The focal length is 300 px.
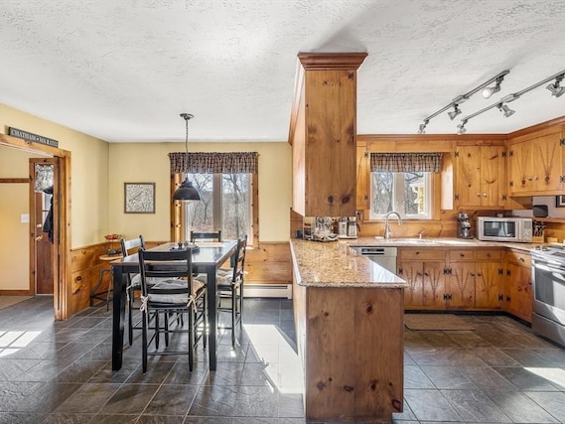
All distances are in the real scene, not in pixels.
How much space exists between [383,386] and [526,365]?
1.66 metres

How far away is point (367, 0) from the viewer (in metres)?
1.47

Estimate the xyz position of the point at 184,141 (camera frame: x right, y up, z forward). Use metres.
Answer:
(-1.49, 1.07, 4.54)

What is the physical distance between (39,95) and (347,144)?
2754 millimetres

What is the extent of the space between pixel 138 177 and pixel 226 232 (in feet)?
5.25

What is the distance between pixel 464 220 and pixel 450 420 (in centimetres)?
300

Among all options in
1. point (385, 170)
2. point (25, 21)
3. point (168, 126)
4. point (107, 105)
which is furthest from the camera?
point (385, 170)

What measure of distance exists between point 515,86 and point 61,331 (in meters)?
5.03

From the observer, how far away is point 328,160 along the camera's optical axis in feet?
6.77

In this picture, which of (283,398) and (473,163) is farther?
(473,163)

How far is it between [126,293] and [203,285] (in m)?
0.71

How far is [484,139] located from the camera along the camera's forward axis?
420 cm

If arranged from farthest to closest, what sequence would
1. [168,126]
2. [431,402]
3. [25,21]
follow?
[168,126], [431,402], [25,21]

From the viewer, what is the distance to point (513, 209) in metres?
4.16

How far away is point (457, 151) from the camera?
4230 mm

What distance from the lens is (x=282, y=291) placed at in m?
4.51

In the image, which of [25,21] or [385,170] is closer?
[25,21]

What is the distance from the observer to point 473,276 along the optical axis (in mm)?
3836

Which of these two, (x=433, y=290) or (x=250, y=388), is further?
(x=433, y=290)

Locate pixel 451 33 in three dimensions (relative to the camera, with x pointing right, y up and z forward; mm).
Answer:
(981, 1042, 1779)

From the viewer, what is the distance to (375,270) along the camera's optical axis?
2.19 meters

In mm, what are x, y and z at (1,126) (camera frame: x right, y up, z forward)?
(-2697, 820, 2845)

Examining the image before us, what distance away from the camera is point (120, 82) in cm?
241
